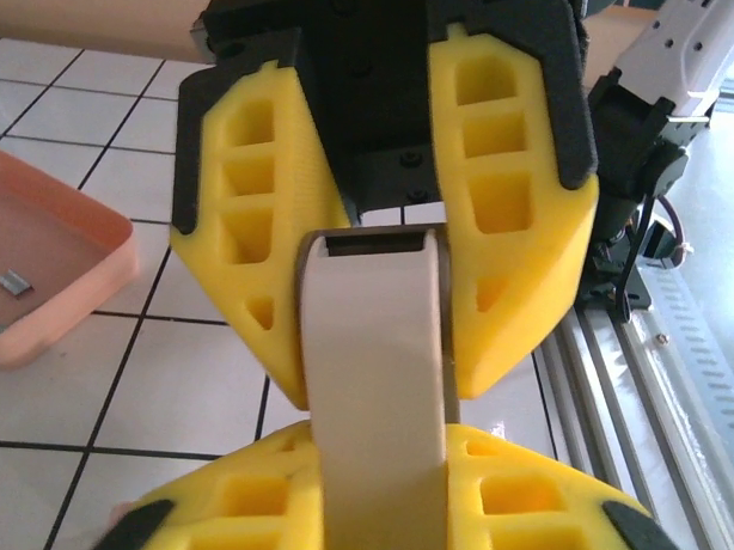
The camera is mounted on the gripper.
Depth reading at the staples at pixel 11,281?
Approximately 0.350 meters.

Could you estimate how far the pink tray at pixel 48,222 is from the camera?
Approximately 0.396 meters.

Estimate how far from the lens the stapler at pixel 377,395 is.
Approximately 0.072 meters.

